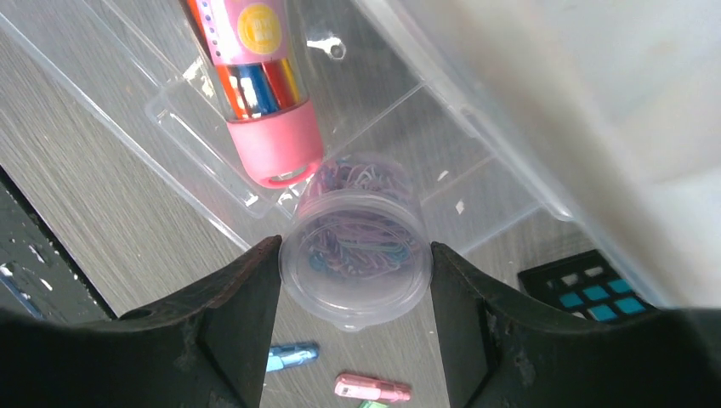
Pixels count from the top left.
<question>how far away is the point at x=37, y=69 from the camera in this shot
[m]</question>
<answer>0.257</answer>
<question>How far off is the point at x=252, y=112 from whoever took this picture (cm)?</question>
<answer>16.5</answer>
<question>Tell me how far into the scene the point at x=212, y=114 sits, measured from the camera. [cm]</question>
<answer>27.5</answer>
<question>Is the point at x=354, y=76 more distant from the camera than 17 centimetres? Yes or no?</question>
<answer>yes</answer>
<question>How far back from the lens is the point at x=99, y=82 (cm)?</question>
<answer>26.3</answer>
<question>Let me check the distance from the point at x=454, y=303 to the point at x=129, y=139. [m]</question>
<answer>0.281</answer>
